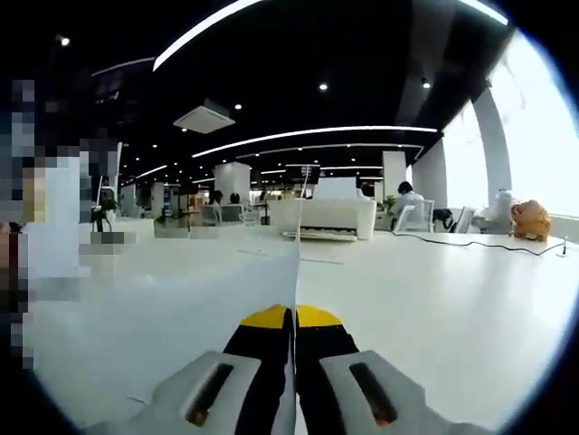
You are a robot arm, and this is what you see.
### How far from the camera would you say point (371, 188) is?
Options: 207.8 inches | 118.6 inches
207.8 inches

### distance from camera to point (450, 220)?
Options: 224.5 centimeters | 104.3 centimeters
224.5 centimeters

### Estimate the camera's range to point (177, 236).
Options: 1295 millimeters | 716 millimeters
716 millimeters

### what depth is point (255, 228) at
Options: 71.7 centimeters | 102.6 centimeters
102.6 centimeters

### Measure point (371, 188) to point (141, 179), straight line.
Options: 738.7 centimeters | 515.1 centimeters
738.7 centimeters

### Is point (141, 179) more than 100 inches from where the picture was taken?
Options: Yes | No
Yes

